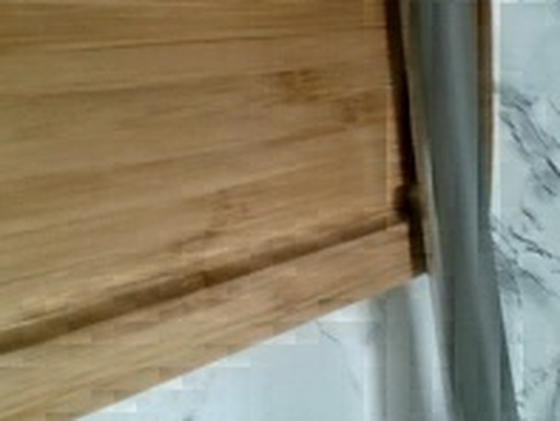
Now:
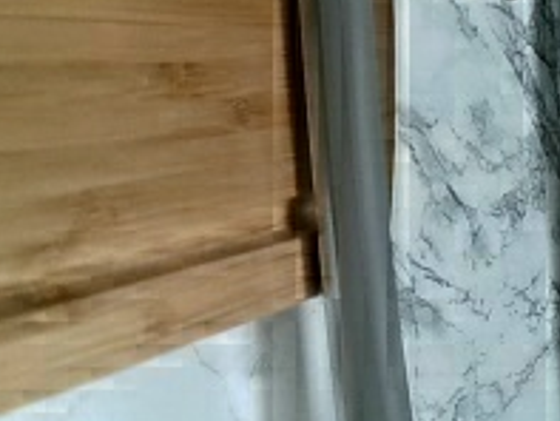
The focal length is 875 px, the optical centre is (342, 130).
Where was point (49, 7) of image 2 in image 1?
[185, 32]
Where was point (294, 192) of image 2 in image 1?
[400, 180]
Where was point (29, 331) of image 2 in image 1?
[181, 312]
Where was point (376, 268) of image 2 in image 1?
[479, 250]
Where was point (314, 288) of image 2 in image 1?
[419, 268]
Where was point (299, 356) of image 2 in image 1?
[410, 326]
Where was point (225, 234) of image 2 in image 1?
[341, 222]
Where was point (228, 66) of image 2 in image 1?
[340, 70]
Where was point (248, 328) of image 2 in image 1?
[363, 304]
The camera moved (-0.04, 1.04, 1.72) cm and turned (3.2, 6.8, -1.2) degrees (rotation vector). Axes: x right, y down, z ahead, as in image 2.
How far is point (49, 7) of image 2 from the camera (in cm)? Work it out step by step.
Match in image 1: (185, 32)
Lens distortion: small
Without the rotation = (185, 32) rotated by (-3.2, -6.8, 1.2) degrees = (78, 75)
Shift in y = 75 - 7 = 68 px
Pixels from centre = 75 - 130 = -55 px
Depth = (focal length * move down - pixels from centre * move ahead) / shift = (875 * 1.04 - (-55) * 1.72) / 68 = (910 - (-94.6)) / 68 = 1004.6 / 68 = 14.8 cm
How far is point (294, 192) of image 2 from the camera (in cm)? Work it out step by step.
Match in image 1: (400, 180)
Lens distortion: small
Without the rotation = (400, 180) rotated by (-3.2, -6.8, 1.2) degrees = (294, 229)
Shift in y = 229 - 192 = 37 px
Pixels from centre = 229 - 130 = 99 px
Depth = (focal length * move down - pixels from centre * move ahead) / shift = (875 * 1.04 - 99 * 1.72) / 37 = (910 - 170.28) / 37 = 739.72 / 37 = 20.0 cm
